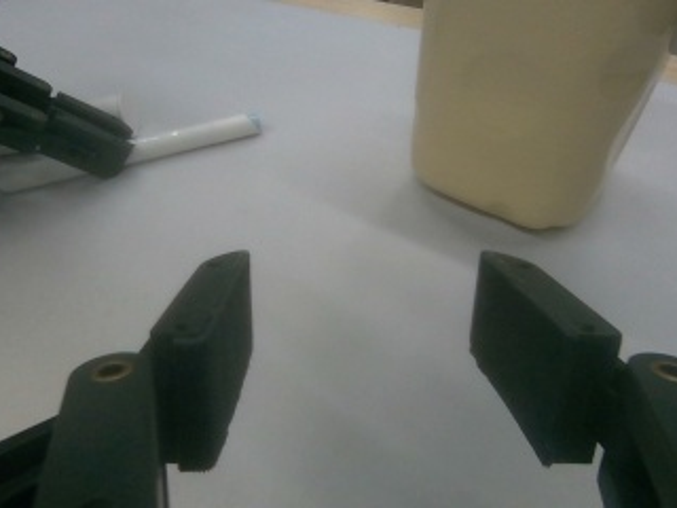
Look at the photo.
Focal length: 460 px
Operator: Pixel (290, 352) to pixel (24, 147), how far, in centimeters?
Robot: approx. 16.1 centimeters
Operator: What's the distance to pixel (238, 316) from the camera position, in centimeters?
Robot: approx. 8.5 centimeters
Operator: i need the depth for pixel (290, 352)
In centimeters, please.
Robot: approx. 17.3 centimeters
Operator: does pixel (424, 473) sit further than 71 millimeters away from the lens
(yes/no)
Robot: yes
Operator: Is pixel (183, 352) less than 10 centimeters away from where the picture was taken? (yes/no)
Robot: yes
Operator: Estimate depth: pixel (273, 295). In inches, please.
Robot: approx. 7.6 inches
